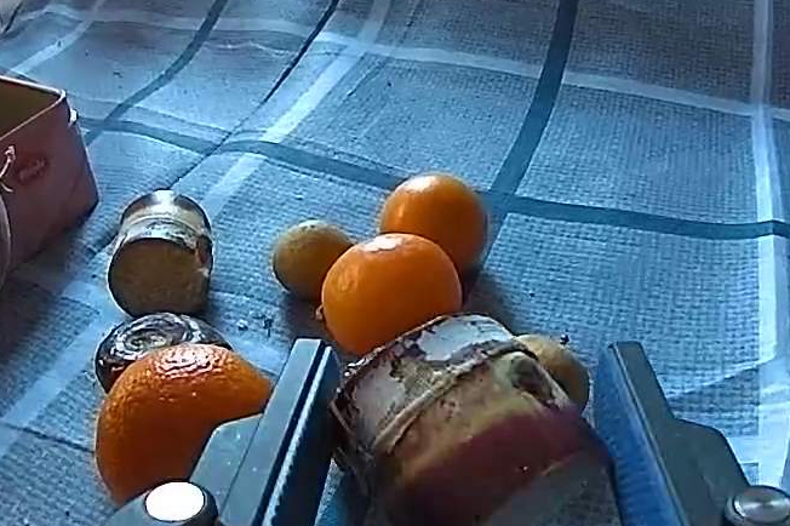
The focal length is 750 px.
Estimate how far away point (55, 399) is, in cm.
19.4
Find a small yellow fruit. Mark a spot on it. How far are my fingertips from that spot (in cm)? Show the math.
Where the fingertips would meet: at (467, 372), depth: about 12.9 cm
Small yellow fruit: at (308, 249), depth: about 23.1 cm
Ahead = object depth - fingertip depth = 23.1 - 12.9 = 10.2 cm
Right of the fingertips: about -5.0 cm
Down from the fingertips: about -1.1 cm
Straight-line distance = sqrt(ahead^2 + right^2 + down^2) = sqrt(10.2^2 + (-5.0)^2 + (-1.1)^2) = 11.4 cm
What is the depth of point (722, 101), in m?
0.346
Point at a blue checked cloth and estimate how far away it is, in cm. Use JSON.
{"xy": [759, 166], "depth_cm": 29.9}
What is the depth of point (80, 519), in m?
0.160
